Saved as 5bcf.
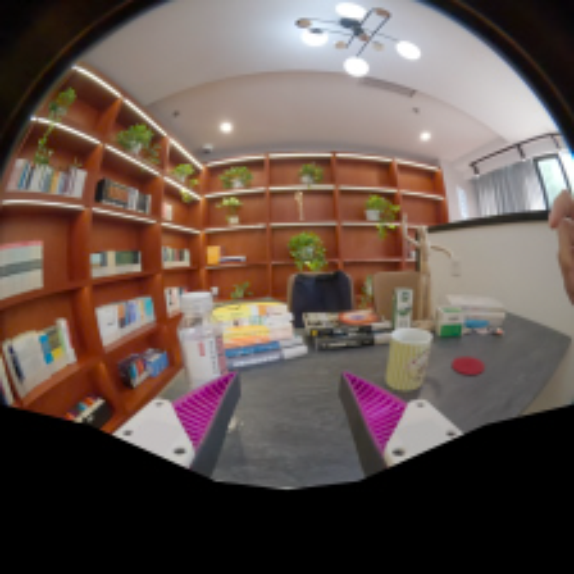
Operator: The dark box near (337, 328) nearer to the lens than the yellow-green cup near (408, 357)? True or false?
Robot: false
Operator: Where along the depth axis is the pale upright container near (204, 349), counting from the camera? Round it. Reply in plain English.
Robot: It's 21 cm away.
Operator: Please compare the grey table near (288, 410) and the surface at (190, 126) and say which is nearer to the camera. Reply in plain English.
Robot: The grey table near (288, 410), I think.
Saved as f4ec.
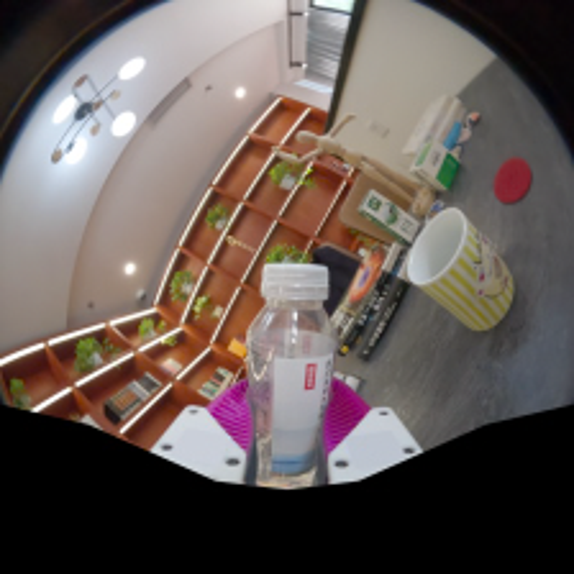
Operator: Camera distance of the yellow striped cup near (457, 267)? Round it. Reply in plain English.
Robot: Estimated at 12 cm.
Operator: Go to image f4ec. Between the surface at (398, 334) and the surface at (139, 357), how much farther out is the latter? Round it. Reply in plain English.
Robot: By about 130 cm.
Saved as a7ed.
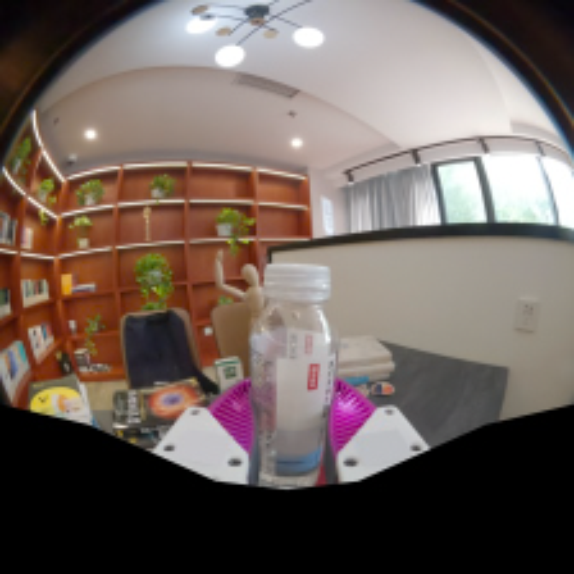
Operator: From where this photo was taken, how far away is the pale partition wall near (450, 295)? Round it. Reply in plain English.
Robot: Roughly 55 cm from the viewpoint.
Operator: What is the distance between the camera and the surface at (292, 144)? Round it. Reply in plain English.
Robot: Depth: 222 cm.
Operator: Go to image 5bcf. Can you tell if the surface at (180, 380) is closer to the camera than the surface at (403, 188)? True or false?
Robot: true
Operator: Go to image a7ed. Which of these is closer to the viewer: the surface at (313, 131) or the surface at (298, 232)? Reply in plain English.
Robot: It's the surface at (313, 131).
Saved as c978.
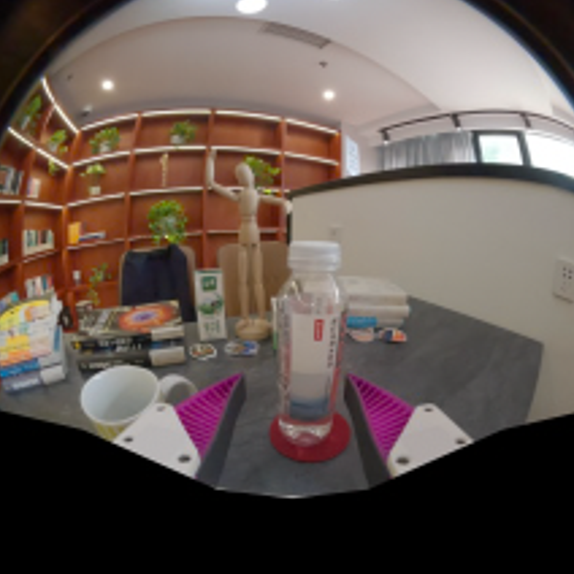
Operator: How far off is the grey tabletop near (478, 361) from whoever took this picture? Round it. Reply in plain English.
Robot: Around 29 cm.
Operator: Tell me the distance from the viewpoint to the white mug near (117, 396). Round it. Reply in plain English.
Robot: 16 cm, roughly.
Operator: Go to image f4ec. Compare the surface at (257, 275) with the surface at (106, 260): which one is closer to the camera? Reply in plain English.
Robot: The surface at (106, 260) is nearer.
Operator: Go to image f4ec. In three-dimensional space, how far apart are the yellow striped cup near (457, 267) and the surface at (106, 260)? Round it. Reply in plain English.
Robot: approx 236 cm
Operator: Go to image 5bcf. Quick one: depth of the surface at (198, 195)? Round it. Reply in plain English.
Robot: 243 cm or so.
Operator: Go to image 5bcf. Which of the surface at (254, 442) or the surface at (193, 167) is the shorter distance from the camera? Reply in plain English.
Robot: The surface at (254, 442) is nearer the lens.
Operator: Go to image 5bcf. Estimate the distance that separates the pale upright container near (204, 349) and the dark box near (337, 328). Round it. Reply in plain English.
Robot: It's about 42 cm.
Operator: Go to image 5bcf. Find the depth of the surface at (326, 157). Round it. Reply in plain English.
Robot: Its depth is about 245 cm.
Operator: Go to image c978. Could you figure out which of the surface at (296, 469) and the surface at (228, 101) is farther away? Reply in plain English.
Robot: The farther one is the surface at (228, 101).
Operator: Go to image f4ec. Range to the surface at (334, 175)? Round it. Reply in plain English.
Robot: Approximately 228 cm.
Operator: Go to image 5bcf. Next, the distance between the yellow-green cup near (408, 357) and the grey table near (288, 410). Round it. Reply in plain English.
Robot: It comes to 21 cm.
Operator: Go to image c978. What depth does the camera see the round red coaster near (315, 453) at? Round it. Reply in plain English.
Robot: 18 cm.
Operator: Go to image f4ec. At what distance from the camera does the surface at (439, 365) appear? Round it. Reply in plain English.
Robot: Looks like 19 cm.
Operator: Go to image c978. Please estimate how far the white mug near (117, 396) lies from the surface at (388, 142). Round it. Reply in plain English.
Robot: approx 342 cm
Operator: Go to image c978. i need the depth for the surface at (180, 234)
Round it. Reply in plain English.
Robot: Roughly 200 cm.
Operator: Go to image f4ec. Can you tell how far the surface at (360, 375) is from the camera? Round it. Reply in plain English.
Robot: 34 cm or so.
